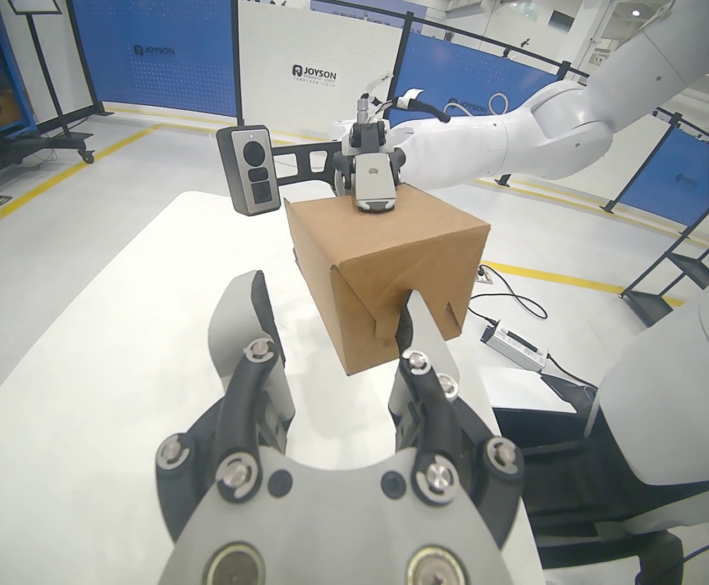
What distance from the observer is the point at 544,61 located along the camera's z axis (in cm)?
217.2

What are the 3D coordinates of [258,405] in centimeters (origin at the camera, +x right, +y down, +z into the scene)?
(-2.3, 3.1, 7.6)

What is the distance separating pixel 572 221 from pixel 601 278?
3.177ft

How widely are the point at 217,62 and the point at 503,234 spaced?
9.571 ft

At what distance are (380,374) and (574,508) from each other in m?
0.587

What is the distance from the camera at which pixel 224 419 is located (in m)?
0.069

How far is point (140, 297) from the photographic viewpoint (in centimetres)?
37.5

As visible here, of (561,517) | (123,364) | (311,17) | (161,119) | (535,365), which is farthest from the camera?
(161,119)

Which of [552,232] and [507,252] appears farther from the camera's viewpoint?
[552,232]

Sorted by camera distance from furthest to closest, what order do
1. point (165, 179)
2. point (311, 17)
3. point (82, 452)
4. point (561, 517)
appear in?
point (311, 17)
point (165, 179)
point (561, 517)
point (82, 452)

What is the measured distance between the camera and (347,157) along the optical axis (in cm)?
17.8

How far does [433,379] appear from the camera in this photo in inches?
3.29

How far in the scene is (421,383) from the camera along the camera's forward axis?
8.2 centimetres

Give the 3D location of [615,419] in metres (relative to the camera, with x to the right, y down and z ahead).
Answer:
(0.386, 0.170, 0.339)

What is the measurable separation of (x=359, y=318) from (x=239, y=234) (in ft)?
1.515

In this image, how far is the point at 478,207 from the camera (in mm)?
2364

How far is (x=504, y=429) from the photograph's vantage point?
0.636 m

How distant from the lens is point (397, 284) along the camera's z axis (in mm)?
124

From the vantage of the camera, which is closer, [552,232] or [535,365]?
[535,365]

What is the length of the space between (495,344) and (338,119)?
97.92 inches

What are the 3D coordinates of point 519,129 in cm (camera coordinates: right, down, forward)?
(22.4, -20.8, 31.2)

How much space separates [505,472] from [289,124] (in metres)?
3.165

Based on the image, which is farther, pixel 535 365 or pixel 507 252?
pixel 507 252
